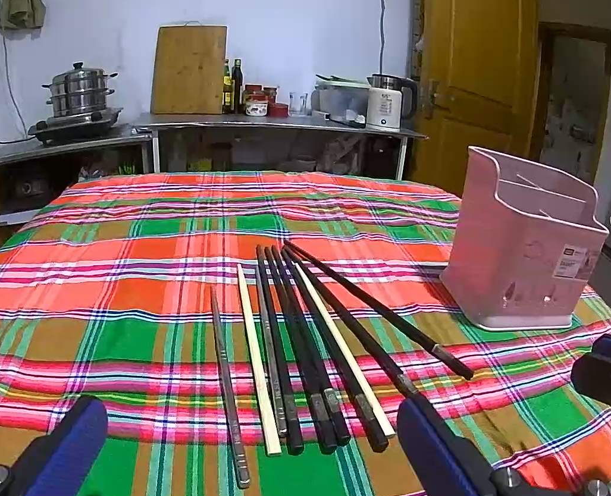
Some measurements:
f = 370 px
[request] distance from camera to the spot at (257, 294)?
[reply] 30.4 centimetres
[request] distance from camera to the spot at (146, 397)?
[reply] 19.0 centimetres
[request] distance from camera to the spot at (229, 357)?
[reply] 23.3 centimetres
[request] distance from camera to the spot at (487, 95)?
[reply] 160.3 centimetres
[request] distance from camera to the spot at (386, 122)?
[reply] 142.0 centimetres
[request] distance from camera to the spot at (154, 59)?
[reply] 142.4 centimetres
